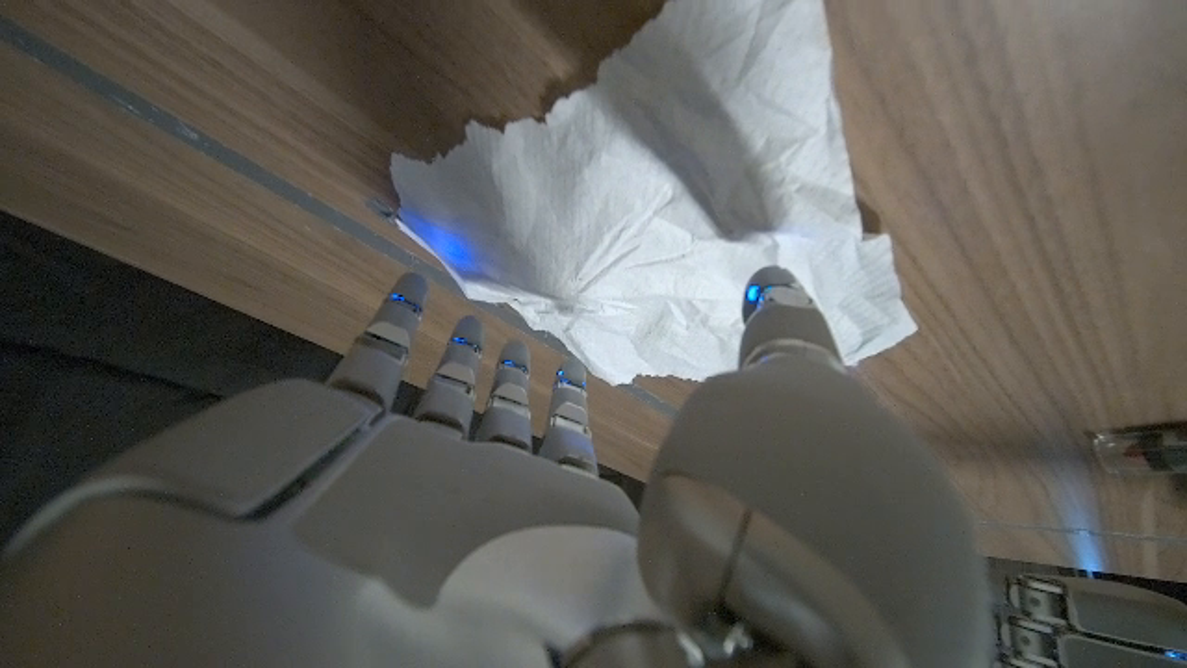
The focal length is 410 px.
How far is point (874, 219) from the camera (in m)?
0.14
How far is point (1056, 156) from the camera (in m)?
0.11
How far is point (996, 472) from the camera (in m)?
0.30
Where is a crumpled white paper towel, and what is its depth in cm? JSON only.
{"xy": [640, 193], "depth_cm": 15.4}
